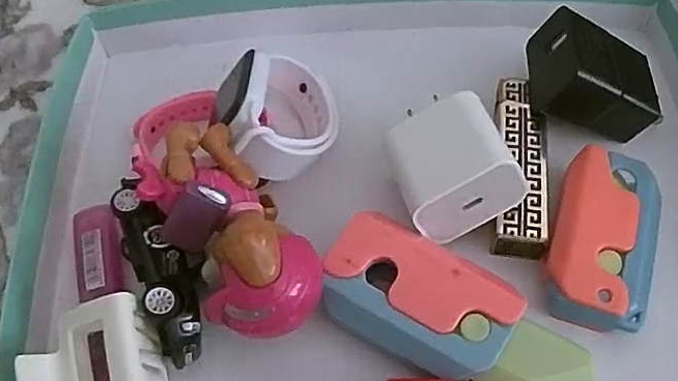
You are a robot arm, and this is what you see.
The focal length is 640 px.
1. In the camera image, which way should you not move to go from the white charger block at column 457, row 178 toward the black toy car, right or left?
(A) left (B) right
B
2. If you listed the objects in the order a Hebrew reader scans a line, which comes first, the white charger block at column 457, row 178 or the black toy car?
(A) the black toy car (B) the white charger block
B
